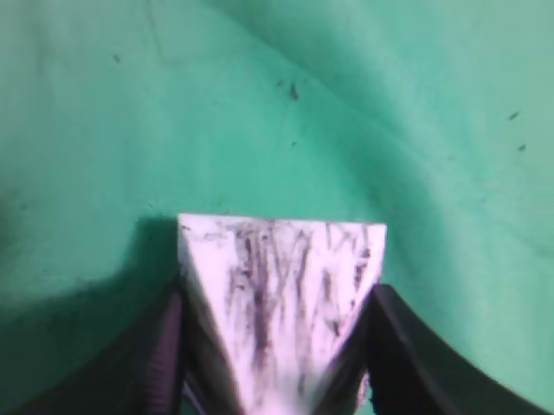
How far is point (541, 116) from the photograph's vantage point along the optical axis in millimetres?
163

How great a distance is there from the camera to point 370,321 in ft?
0.34

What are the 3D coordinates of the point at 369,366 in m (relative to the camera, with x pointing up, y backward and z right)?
(-0.044, -0.107, 0.023)

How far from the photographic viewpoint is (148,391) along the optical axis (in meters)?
0.08

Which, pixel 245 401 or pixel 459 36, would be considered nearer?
pixel 245 401

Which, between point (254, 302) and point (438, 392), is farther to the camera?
point (254, 302)

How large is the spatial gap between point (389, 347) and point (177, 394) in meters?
0.05

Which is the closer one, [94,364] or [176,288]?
[94,364]

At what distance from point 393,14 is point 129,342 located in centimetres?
13.3

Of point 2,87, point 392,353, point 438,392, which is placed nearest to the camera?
point 438,392

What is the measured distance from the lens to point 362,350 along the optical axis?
0.351 feet

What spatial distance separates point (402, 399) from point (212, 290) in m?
0.04

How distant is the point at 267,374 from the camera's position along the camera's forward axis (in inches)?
3.61

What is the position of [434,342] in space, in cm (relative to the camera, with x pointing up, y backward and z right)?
(-3.1, -8.7, 3.2)

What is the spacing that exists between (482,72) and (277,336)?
0.408 feet

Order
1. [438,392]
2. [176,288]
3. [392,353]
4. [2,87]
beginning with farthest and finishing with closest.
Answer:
[2,87] → [176,288] → [392,353] → [438,392]

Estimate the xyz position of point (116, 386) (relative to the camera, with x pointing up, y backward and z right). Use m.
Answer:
(-0.032, -0.070, -0.027)

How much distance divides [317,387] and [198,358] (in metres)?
0.03

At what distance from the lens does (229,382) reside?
3.59 inches

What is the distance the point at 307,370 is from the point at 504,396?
1.55 inches

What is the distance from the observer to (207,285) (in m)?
0.10

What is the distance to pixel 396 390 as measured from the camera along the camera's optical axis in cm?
8.8

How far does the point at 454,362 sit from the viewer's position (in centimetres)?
7.9
